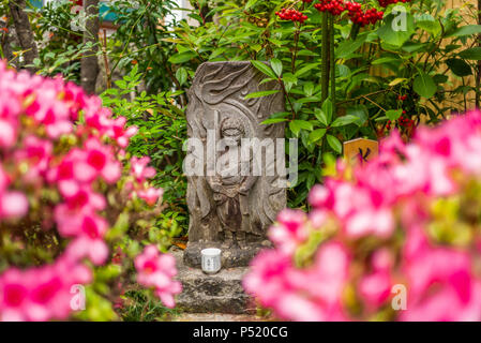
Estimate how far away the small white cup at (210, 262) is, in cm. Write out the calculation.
Endpoints: (210, 247), (210, 274)
True span ≈ 12.3 cm
Span in the image = 274 - 247 = 27 px
Focal length ≈ 390 px
Distance from the camera = focal length * true span / span in the image = 390 * 12.3 / 27 = 177.7 cm
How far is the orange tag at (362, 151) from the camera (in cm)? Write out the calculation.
Endpoints: (342, 150), (378, 150)
True span ≈ 14.0 cm
Span in the image = 378 - 342 = 36 px
Distance from the camera = focal length * true span / span in the image = 390 * 14.0 / 36 = 151.7 cm
